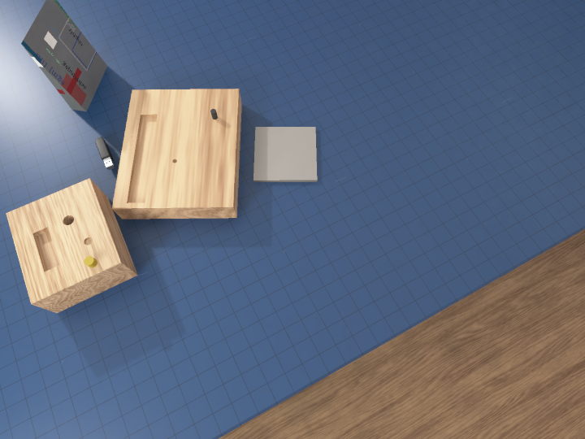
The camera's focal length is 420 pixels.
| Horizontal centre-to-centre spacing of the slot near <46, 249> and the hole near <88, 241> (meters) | 0.040 |
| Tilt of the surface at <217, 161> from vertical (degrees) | 90 |
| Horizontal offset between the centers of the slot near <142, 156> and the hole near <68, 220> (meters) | 0.101 |
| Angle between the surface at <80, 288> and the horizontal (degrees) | 90 |
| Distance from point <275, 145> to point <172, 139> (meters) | 0.118 |
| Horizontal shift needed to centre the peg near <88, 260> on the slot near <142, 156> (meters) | 0.130 |
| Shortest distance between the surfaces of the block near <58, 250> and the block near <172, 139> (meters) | 0.006 |
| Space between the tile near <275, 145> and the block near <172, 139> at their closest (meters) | 0.018 |
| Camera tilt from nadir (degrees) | 23 |
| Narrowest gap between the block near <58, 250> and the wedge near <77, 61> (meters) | 0.127 |
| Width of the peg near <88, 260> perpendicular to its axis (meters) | 0.009 |
